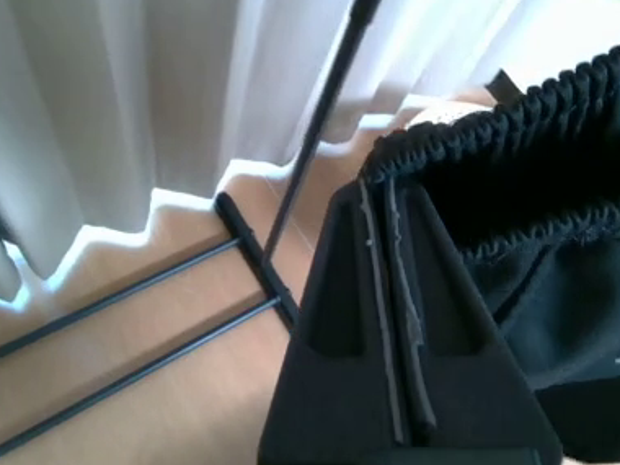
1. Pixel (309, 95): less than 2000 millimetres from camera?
Yes.
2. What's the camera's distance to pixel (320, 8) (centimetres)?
Depth: 86.3 centimetres.
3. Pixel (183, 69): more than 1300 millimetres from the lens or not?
No.
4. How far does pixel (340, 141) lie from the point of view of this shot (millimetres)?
Its depth is about 1366 millimetres.
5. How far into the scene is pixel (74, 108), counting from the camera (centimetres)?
79.8 centimetres from the camera.
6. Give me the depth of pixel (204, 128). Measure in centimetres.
Looks like 99.7 centimetres.
